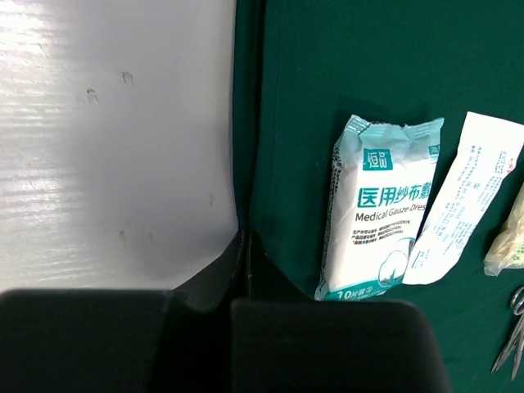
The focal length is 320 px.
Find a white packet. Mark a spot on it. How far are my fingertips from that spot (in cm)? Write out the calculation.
Where the fingertips would meet: at (247, 236), depth: about 14.9 cm
White packet: at (492, 141), depth: about 18.1 cm
Forward = object depth - fingertip depth = 18.1 - 14.9 = 3.2 cm
Right of the fingertips: about 13.8 cm
Down from the fingertips: about -5.0 cm
Total distance = sqrt(forward^2 + right^2 + down^2) = sqrt(3.2^2 + 13.8^2 + (-5.0)^2) = 15.0 cm
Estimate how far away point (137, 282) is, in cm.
13.9
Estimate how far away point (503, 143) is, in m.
0.18
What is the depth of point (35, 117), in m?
0.10
